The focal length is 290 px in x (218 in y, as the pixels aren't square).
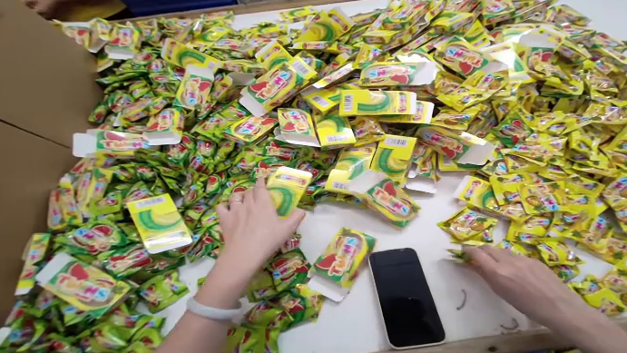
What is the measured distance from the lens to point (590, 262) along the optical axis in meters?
0.36

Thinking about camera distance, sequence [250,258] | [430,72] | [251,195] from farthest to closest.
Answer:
[430,72] → [251,195] → [250,258]

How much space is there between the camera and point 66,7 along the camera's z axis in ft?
3.39

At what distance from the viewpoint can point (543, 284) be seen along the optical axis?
0.909ft

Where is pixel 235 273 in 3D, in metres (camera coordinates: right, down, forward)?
(-0.084, 0.143, 0.335)

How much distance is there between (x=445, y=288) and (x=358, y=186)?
0.22m

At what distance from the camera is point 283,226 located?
367mm

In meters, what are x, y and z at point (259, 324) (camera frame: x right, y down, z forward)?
(-0.067, 0.252, 0.386)

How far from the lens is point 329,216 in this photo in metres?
0.47

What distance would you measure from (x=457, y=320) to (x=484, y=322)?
34 millimetres

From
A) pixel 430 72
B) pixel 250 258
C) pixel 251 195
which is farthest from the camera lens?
pixel 430 72

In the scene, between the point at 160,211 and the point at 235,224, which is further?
the point at 160,211

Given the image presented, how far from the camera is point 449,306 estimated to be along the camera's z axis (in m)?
0.37

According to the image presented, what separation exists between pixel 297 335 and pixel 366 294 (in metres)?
0.11

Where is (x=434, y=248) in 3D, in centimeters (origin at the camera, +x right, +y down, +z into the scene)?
(18.0, 14.0, 41.1)

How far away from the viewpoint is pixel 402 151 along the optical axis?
0.43 m

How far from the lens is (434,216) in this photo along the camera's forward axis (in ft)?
1.45

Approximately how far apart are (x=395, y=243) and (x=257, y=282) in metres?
0.21

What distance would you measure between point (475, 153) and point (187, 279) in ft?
1.65

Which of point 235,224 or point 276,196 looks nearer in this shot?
point 235,224

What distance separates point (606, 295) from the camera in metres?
0.34

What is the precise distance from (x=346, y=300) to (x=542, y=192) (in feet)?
1.14

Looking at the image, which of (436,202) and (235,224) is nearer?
(235,224)
